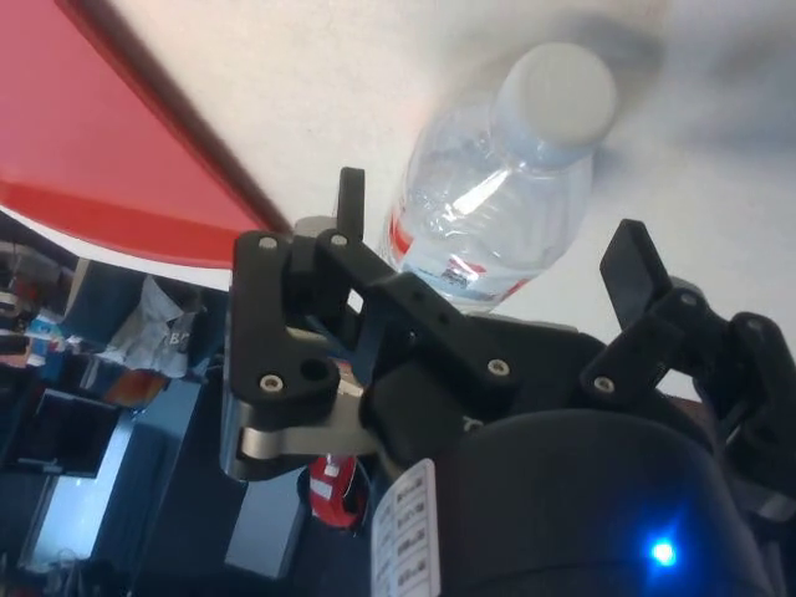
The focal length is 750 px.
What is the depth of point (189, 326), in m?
2.130
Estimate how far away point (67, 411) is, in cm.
295.1
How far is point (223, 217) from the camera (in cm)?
51.0
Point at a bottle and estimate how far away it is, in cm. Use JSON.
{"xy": [510, 187], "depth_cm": 23.9}
